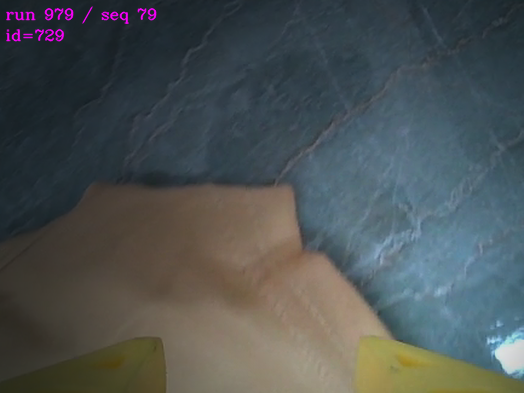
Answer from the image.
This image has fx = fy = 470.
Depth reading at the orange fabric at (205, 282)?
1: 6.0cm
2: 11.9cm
2

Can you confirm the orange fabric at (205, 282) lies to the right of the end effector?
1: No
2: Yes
1

